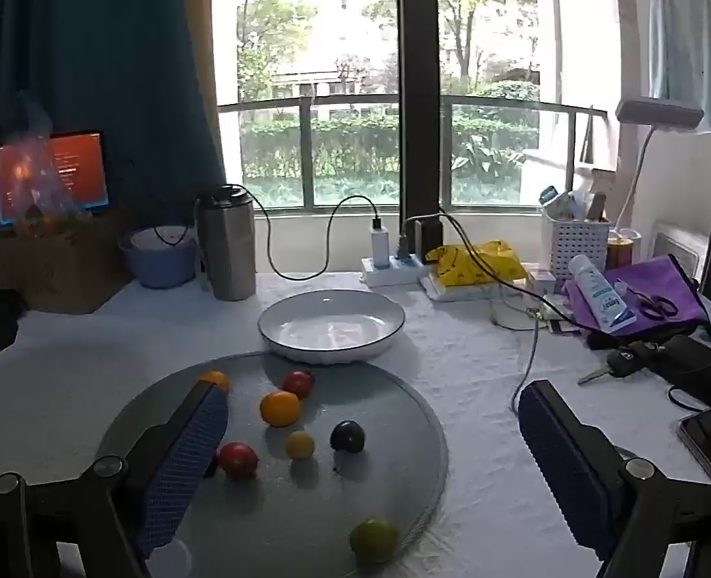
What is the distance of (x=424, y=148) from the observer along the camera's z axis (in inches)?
27.81

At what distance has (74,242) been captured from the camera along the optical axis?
1.653 feet

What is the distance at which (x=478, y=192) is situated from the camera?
7.326 feet

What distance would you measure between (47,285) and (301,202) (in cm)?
178.8

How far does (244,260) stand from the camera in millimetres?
608

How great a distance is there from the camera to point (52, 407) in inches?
13.74

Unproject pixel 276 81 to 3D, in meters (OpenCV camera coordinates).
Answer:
(-0.430, -1.088, 1.915)

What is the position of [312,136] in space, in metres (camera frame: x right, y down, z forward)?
(-0.239, -0.822, 2.077)

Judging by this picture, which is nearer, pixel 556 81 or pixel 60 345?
pixel 60 345

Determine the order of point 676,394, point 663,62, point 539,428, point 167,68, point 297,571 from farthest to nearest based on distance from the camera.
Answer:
point 663,62 → point 167,68 → point 676,394 → point 297,571 → point 539,428

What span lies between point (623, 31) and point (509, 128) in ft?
3.088

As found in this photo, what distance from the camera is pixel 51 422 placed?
326 millimetres

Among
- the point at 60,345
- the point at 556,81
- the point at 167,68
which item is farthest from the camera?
the point at 556,81

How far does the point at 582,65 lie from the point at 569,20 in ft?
0.988

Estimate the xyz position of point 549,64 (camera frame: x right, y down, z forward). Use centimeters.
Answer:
(110.7, -128.2, 186.7)

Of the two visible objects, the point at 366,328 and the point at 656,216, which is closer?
the point at 366,328

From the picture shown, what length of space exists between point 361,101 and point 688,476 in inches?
83.65

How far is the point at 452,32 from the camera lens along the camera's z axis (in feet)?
6.005

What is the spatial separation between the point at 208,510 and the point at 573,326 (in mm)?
462

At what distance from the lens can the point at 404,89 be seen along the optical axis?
671 millimetres

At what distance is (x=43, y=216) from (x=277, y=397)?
50.0 cm

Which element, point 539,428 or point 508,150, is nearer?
point 539,428

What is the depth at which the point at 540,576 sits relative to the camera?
0.635ft
